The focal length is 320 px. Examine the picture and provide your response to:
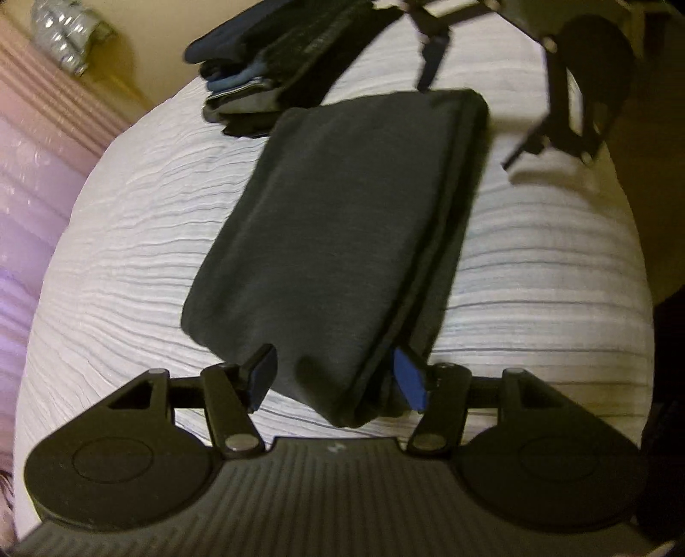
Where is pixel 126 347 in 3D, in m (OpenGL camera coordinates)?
(-0.319, -0.089, -0.390)

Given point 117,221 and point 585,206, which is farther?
point 117,221

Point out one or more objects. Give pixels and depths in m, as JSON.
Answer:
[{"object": "yellowish wall", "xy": [141, 47], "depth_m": 1.098}, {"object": "bed", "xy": [128, 240], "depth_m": 0.508}]

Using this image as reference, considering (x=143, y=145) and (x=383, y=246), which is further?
(x=143, y=145)

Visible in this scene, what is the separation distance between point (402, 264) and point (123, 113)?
1.968m

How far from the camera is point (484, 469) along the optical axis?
52 millimetres

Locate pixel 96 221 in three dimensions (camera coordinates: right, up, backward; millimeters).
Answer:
(-663, 178, -663)

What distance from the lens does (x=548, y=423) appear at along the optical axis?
0.061 meters

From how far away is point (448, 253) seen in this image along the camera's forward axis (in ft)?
0.632

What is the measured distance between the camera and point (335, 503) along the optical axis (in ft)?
0.158

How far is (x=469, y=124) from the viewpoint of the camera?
203 millimetres

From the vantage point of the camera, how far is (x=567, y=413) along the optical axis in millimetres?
63

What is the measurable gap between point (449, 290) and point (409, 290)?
26mm

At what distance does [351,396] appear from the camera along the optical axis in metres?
0.161

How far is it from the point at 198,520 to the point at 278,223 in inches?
8.45

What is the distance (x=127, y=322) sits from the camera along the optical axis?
16.15 inches

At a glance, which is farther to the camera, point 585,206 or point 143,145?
point 143,145

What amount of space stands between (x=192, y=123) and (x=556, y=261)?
706 mm
